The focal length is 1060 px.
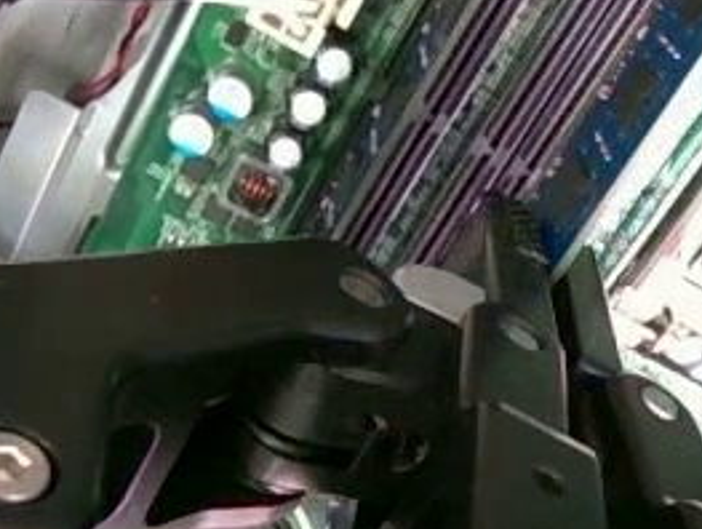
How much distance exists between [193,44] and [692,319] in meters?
0.11

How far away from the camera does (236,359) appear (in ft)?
0.33

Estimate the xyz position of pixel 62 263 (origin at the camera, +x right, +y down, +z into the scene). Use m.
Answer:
(-0.026, 0.000, 0.098)

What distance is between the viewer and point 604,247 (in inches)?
8.07

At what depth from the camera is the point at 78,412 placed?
0.08 metres

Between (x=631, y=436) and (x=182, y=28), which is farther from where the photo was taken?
(x=182, y=28)

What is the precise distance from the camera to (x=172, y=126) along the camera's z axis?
0.19 metres

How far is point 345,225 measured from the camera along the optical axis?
7.78 inches

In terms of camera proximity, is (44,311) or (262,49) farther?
(262,49)

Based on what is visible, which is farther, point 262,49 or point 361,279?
point 262,49

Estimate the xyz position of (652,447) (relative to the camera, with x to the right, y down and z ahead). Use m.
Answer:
(0.034, 0.021, 0.116)

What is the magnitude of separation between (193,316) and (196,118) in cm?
9.5

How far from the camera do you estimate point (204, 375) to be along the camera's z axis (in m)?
0.10

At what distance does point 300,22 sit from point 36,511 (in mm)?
108

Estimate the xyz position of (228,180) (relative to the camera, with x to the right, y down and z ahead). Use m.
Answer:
(-0.022, -0.015, 0.198)

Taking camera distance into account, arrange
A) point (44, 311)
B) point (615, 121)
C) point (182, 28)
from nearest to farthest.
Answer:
1. point (44, 311)
2. point (615, 121)
3. point (182, 28)

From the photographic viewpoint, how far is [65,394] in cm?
8.4

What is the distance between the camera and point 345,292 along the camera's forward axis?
11.6cm

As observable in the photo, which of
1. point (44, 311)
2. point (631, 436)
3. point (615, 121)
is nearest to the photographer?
point (44, 311)

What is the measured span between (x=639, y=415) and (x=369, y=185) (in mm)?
85

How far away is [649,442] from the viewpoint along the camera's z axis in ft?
0.38

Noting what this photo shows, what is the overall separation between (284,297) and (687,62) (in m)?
0.08

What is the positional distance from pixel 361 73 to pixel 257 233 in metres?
0.04
